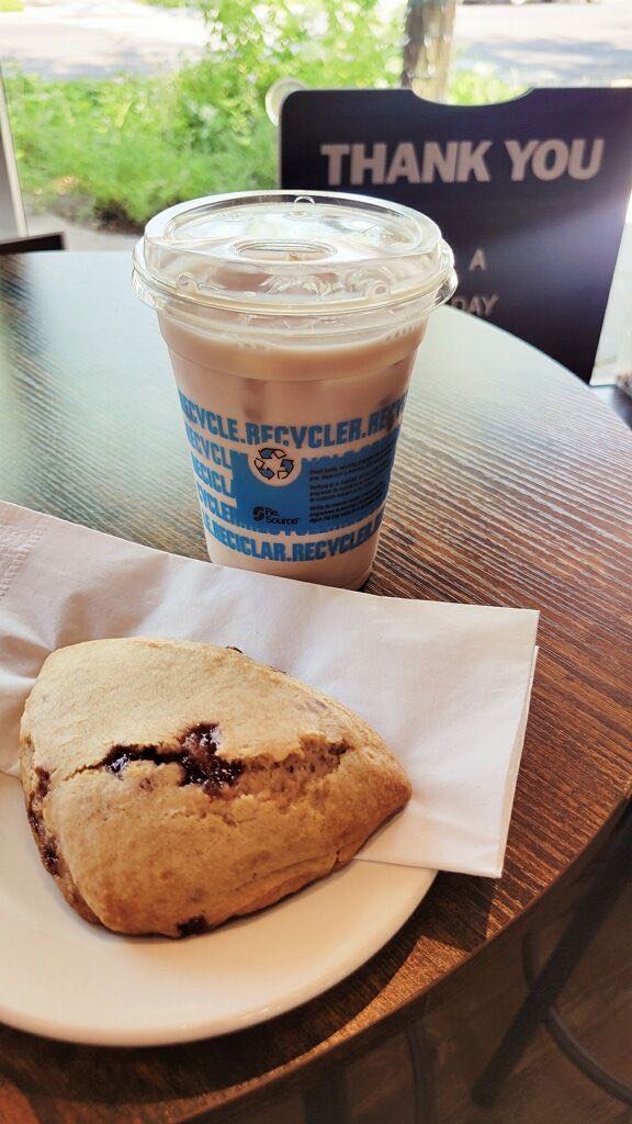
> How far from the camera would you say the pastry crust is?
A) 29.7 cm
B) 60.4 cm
A
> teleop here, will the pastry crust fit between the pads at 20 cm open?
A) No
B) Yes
B
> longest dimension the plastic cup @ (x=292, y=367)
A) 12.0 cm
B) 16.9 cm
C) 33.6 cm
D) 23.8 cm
A
